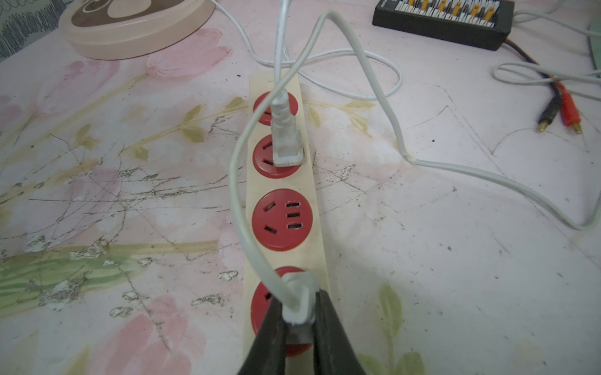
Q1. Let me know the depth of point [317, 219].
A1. It's about 12.7 cm away.

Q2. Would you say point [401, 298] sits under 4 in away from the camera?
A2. no

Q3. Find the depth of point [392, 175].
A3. It's roughly 17.0 cm from the lens.

